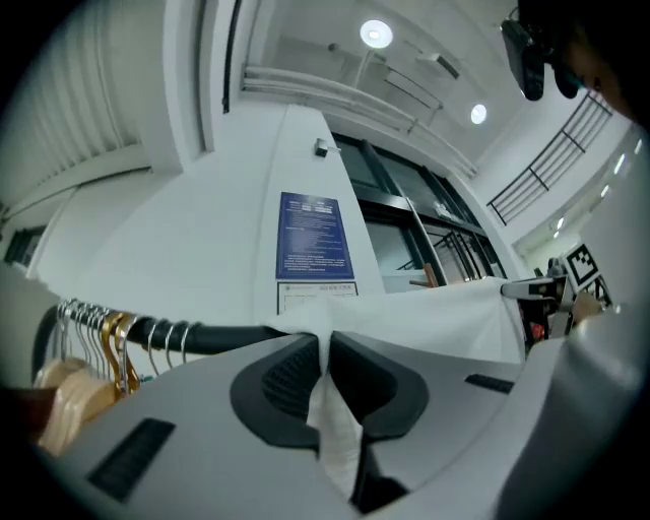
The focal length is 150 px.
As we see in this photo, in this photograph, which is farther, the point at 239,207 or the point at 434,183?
the point at 434,183

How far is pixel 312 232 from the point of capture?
2.119 feet

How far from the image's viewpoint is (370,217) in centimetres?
147.9

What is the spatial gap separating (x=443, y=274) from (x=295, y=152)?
158.5cm

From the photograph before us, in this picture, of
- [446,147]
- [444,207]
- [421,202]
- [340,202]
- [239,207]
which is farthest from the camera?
[446,147]

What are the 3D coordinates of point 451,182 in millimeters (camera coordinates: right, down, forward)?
(3444, -2010, 3169)

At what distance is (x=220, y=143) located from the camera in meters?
0.85

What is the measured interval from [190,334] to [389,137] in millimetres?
3652

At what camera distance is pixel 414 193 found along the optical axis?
2.37m

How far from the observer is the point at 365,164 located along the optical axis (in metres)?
2.32

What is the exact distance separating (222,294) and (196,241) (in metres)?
0.25

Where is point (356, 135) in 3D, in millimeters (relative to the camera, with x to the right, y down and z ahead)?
(638, -2276, 2400)

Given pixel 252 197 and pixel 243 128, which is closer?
pixel 252 197

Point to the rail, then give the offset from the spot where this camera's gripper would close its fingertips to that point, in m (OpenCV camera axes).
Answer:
(218, 337), offset (-0.088, 0.009, -0.012)

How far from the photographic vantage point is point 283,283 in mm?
510

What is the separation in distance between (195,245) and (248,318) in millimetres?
350

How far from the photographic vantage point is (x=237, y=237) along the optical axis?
0.55 metres

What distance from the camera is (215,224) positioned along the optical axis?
0.55 meters
